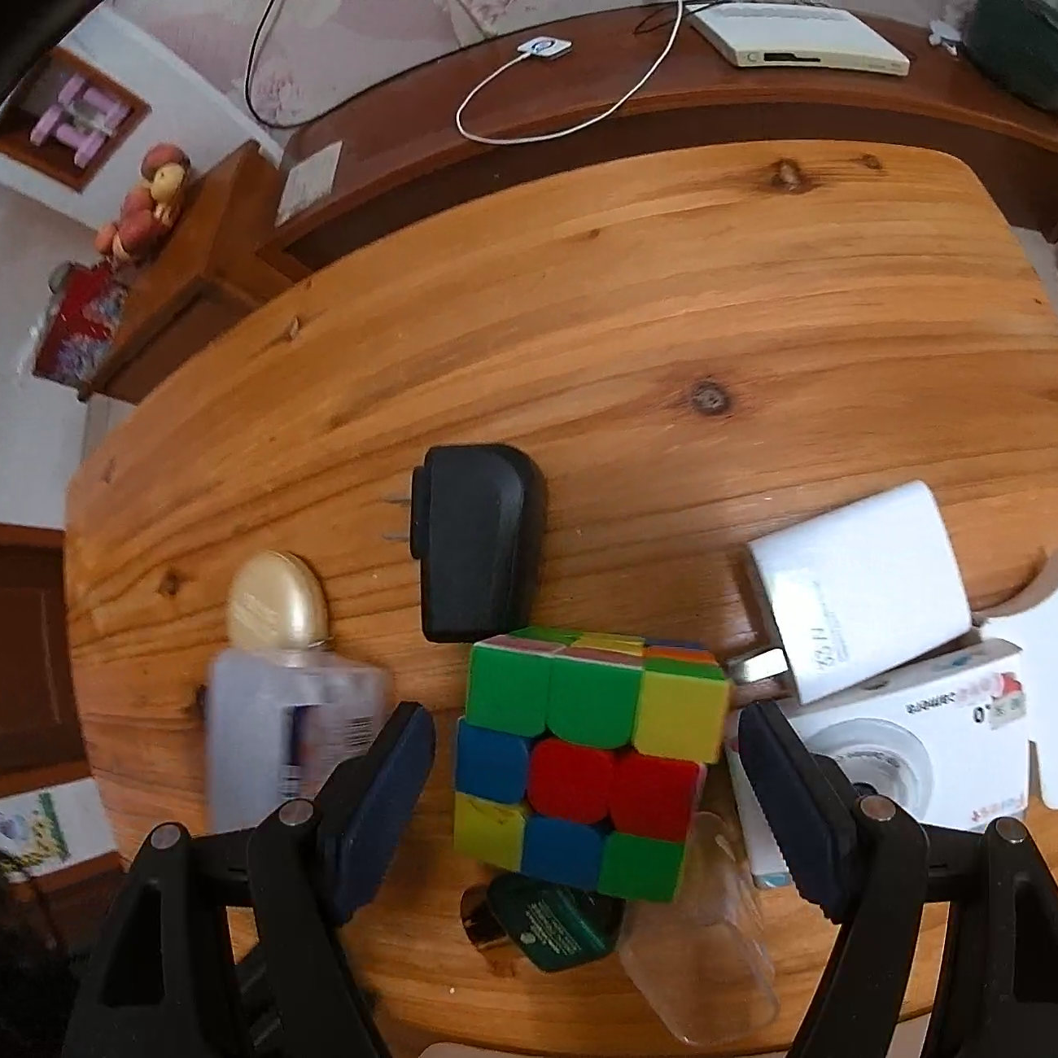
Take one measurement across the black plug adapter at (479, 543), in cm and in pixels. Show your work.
Physical size ~ 3.8 cm
Edge pixels: (408, 543), (541, 543)
Size in the image = 541 - 408 = 133 px
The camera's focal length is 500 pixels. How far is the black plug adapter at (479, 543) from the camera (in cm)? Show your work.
Distance = focal length * physical size / size in the image = 500 * 3.8 / 133 = 14.3 cm
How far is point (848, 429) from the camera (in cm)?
13.4
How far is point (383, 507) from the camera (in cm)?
16.3
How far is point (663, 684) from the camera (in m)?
0.09
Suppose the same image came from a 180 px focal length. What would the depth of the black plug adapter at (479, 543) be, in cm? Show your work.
Distance = focal length * physical size / size in the image = 180 * 3.8 / 133 = 5.1 cm
